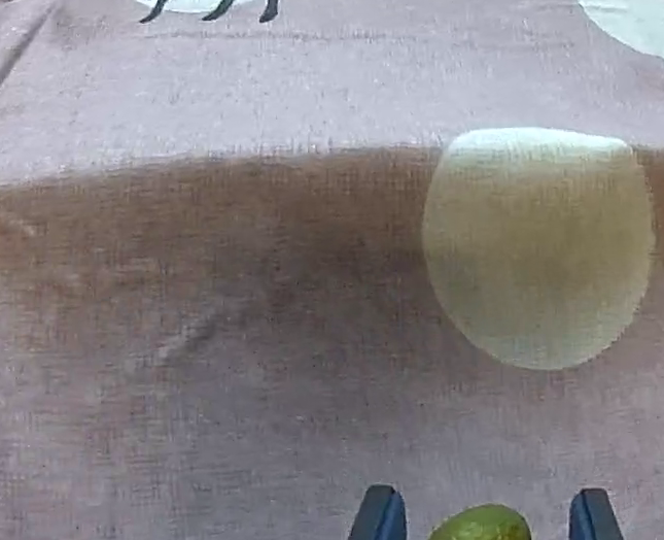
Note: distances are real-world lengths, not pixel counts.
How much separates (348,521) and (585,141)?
114 millimetres

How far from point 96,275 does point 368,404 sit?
0.225 ft

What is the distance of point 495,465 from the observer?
0.136 m

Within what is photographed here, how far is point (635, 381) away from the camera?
147 mm

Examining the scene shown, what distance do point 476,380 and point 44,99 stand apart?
15.4 cm

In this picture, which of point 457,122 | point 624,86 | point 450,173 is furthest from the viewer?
point 624,86

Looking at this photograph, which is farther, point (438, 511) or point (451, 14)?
point (451, 14)

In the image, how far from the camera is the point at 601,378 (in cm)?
14.8

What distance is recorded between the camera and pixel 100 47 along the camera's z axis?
0.204 metres

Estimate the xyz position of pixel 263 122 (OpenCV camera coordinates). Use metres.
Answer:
(-0.019, -0.039, 0.164)

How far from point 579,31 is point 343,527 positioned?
0.729ft

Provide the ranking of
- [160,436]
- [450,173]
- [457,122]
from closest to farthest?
[160,436] < [450,173] < [457,122]

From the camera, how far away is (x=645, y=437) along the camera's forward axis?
0.140 m

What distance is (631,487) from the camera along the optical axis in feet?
0.436

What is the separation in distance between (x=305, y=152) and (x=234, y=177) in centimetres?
1.8

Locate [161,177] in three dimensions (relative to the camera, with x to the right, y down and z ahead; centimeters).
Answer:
(-4.0, -2.2, 14.3)

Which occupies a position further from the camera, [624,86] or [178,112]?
[624,86]

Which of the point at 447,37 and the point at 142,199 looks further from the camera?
the point at 447,37

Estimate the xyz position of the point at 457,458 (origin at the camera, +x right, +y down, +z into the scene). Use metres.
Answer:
(0.028, 0.042, 0.136)

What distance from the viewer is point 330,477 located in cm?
13.1

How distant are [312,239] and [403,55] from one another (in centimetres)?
10.1

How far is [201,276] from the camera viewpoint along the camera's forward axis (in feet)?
0.462

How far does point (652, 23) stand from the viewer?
25.8 centimetres
